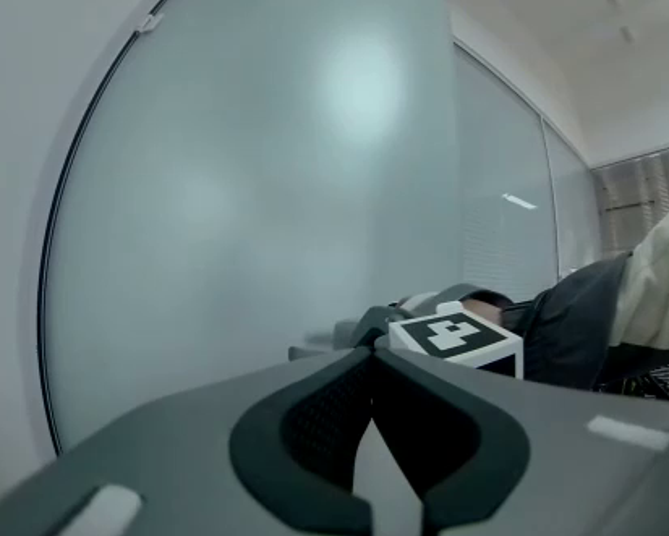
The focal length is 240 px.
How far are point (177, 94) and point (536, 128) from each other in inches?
70.50

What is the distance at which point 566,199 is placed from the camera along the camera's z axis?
1.17 metres

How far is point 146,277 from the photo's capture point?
45.1 cm

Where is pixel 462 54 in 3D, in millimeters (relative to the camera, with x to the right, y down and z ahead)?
(591, -1032, 811)

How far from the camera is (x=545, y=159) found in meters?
1.06

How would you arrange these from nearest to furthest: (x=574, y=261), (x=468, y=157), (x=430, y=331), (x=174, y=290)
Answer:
(x=430, y=331)
(x=174, y=290)
(x=468, y=157)
(x=574, y=261)

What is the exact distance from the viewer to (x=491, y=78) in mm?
890

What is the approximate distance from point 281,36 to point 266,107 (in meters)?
0.26

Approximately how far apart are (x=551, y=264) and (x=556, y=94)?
5.391 feet

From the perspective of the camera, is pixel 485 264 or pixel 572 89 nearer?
pixel 485 264

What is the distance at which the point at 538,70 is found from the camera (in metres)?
1.15

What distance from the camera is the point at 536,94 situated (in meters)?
1.09

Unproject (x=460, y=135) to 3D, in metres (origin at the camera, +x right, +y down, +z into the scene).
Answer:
(0.486, -0.517, 0.785)

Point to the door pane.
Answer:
(303,148)

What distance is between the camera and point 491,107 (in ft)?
2.86

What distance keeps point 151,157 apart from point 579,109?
340.7cm

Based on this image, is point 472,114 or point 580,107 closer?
point 472,114

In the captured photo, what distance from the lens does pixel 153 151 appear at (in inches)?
17.08
